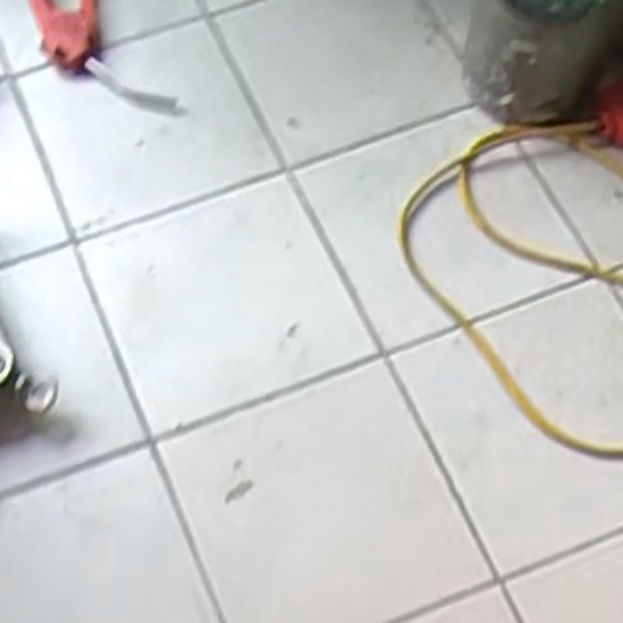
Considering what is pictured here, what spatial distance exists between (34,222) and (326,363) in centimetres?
27.7

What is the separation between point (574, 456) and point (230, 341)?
279mm

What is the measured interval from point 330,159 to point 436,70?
5.13 inches

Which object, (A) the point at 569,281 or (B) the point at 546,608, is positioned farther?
(A) the point at 569,281

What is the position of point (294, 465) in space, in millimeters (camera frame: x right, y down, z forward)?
(-13, 116, 798)

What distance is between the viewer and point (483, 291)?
87.5 centimetres

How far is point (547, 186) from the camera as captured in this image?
3.029 feet

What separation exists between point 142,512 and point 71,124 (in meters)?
0.353

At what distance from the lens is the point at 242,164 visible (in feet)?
3.032

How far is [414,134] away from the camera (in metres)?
0.947

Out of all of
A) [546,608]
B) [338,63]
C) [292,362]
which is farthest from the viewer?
[338,63]

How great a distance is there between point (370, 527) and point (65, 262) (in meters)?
0.333

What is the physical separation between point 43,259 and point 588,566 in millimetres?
492

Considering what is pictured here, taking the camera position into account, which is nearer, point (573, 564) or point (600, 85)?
point (573, 564)

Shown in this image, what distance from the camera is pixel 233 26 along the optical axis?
0.976 meters

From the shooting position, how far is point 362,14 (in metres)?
0.987

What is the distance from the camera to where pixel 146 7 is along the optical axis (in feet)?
3.298

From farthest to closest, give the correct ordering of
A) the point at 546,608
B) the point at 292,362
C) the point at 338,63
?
the point at 338,63, the point at 292,362, the point at 546,608

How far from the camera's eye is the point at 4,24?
94.7cm

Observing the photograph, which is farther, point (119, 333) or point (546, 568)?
point (119, 333)

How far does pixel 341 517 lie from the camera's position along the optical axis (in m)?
0.786

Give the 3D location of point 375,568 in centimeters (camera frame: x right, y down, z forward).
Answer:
(4.7, 18.7, 76.8)

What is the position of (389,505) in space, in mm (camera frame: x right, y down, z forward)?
(58, 145, 791)
